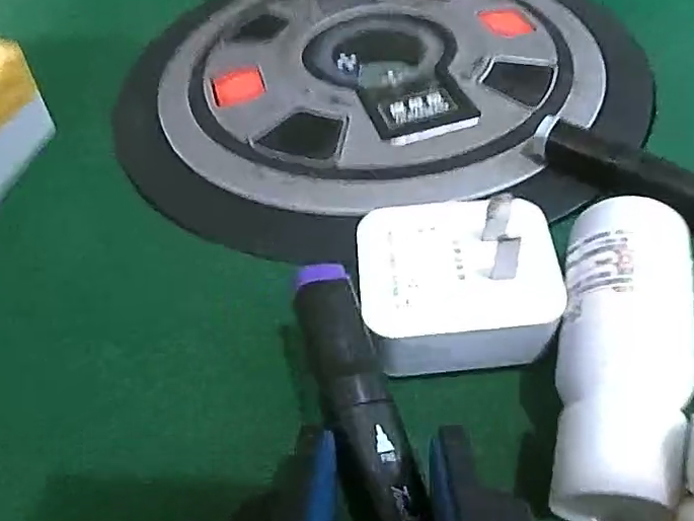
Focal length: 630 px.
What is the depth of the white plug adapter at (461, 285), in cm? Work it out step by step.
True size: about 4.2 cm
Edges: (451, 200), (471, 370)
Size in pixels = sqrt((471 - 451)^2 + (370 - 200)^2) = 171 px
Distance = focal length * true size / size in pixels = 630 * 4.2 / 171 = 15.5 cm
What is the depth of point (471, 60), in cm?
24.0
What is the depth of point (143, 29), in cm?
28.2
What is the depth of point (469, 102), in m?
0.22
